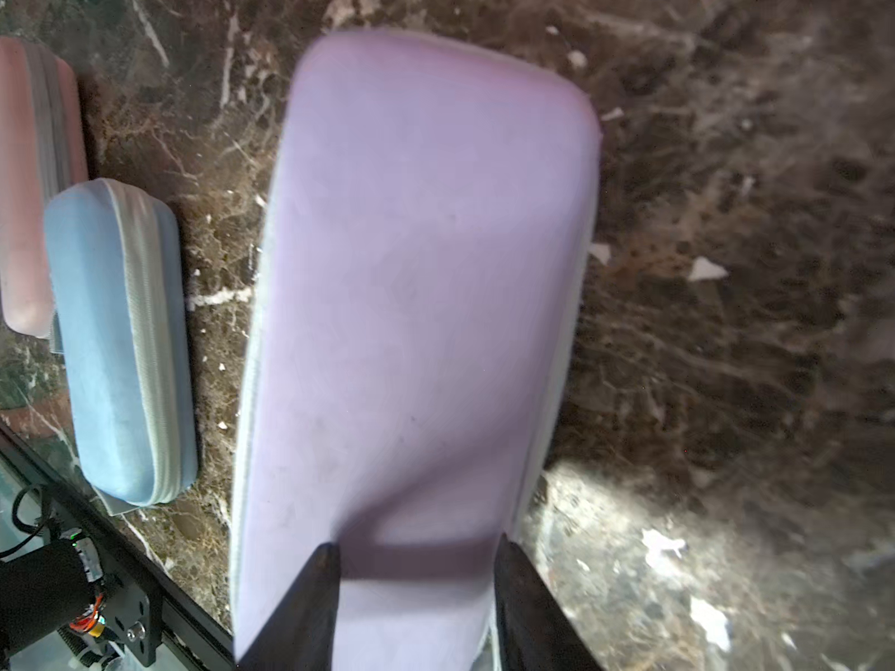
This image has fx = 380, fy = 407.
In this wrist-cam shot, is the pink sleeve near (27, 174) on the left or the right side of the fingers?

left

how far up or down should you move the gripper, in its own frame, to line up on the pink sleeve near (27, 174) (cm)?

up by 7.2 centimeters

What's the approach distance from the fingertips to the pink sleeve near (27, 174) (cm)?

18.7 centimeters

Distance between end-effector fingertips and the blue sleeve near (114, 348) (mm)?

197 millimeters

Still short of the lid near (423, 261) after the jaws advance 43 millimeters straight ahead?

no

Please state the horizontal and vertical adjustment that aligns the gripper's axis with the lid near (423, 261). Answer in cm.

right by 0.1 centimeters, up by 6.6 centimeters

